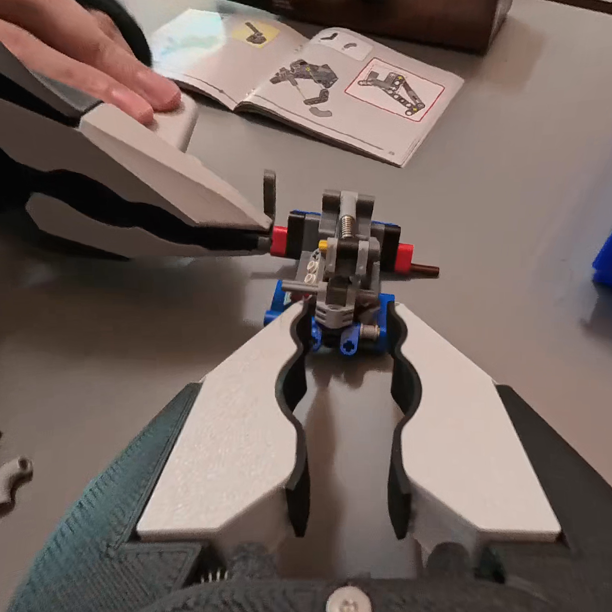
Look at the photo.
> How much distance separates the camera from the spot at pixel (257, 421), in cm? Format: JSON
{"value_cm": 8.2}
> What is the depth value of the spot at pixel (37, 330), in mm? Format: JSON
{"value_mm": 220}
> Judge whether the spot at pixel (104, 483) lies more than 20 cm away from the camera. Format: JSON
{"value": false}
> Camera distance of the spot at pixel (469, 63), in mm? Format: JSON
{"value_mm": 301}
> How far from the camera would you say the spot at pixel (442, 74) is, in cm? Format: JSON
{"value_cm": 29.3}
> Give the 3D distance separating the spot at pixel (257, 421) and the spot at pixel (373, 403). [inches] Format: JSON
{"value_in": 3.9}
